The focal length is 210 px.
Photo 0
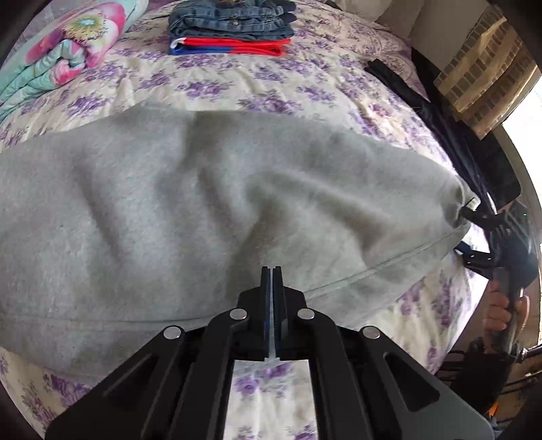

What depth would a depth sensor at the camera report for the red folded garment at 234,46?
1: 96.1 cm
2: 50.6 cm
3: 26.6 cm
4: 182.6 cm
3
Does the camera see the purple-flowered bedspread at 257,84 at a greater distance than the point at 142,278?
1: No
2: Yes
2
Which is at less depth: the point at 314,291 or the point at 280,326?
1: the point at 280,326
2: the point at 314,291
1
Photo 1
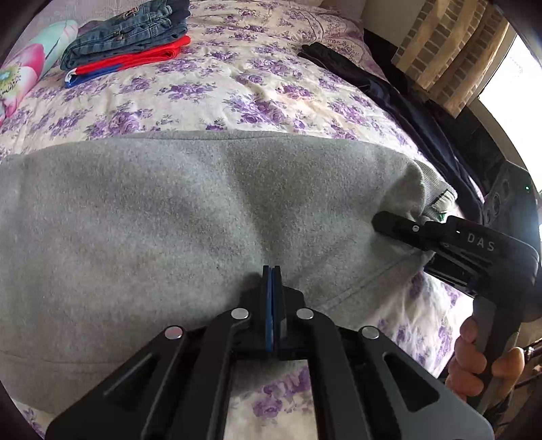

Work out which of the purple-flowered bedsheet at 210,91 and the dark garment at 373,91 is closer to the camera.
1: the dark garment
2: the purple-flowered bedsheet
2
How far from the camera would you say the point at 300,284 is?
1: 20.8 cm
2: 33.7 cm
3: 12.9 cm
3
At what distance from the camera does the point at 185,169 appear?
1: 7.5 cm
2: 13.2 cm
2
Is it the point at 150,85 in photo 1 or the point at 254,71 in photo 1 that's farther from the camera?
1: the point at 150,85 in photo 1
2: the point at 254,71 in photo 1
2
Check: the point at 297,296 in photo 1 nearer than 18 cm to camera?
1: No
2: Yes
2
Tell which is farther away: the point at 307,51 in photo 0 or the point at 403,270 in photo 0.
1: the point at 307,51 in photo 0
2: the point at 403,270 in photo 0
1
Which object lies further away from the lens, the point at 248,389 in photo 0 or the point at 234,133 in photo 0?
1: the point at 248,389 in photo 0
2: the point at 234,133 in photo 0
2
